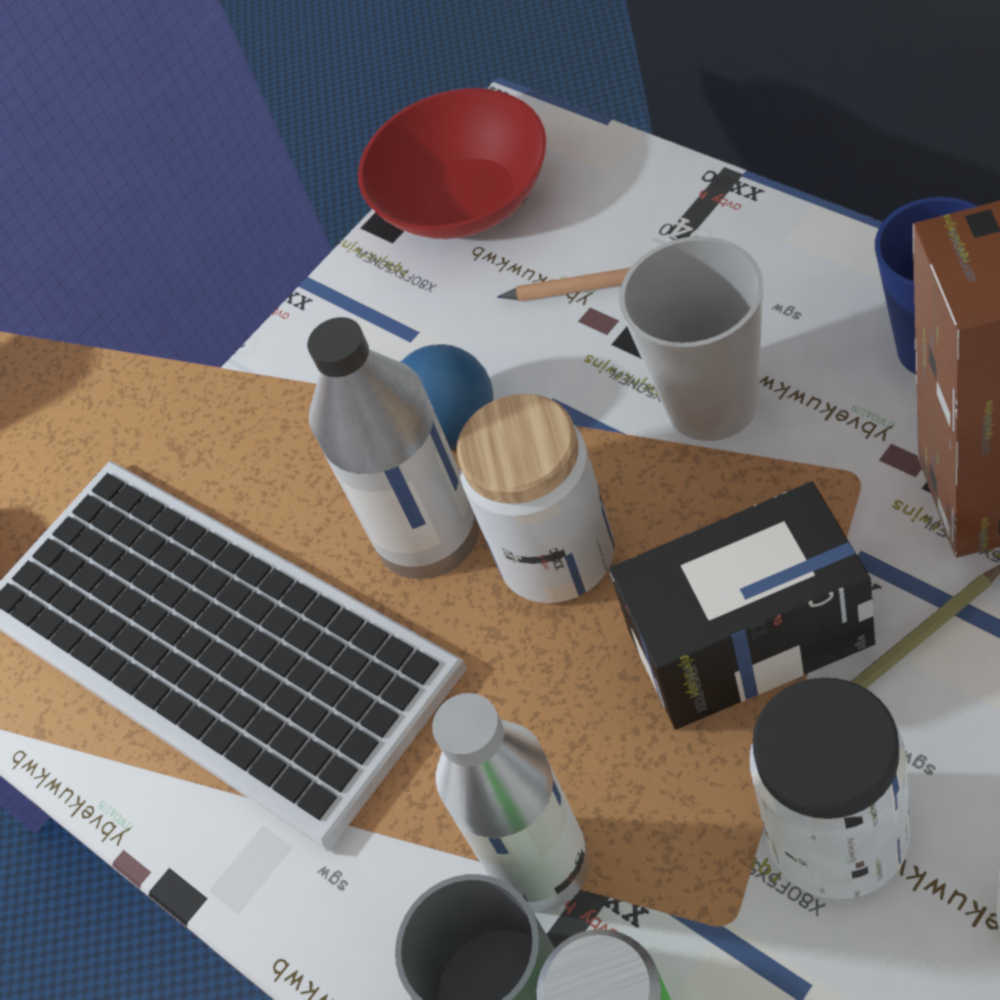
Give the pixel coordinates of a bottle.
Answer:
(389, 454)

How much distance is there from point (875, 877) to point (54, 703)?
19.60 inches

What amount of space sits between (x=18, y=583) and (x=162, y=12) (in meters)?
0.596

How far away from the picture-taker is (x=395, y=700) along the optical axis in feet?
2.999

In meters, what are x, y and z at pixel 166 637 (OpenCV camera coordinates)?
(-0.200, 0.083, 0.974)

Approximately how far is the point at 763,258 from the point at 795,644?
1.017ft

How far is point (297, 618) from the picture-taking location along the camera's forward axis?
963mm

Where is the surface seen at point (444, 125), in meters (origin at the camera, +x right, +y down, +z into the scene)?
(-0.040, -0.269, 1.162)

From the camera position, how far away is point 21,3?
4.186 feet

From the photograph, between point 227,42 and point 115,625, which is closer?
point 115,625

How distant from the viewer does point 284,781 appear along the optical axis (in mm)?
901

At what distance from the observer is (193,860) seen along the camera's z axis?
90.6 centimetres

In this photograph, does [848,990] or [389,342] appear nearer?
[848,990]

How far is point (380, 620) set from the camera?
0.950 meters

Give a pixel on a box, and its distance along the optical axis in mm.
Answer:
[746, 604], 834 mm

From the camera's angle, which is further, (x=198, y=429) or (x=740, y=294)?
(x=198, y=429)

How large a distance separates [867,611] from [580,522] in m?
0.161

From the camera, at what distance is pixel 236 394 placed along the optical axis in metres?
1.094

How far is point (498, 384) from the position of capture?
1048mm
